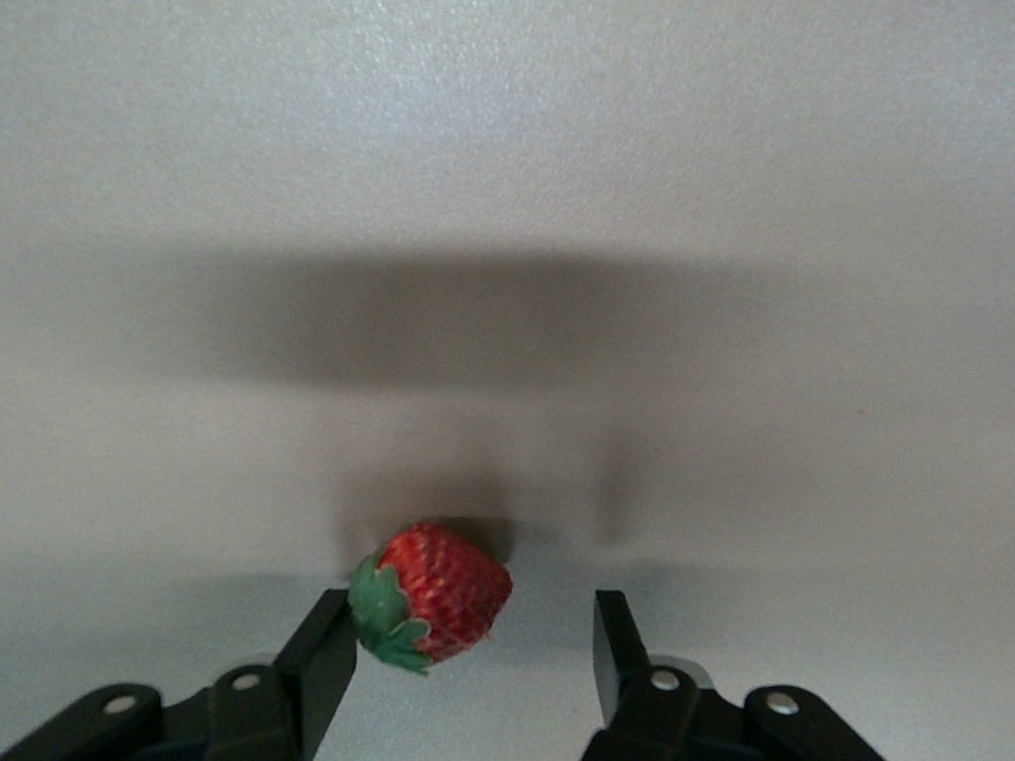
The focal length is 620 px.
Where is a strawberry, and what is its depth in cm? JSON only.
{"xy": [428, 595], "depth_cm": 13.4}
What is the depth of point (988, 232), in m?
0.140
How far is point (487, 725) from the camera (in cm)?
17.5
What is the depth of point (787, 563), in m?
0.166
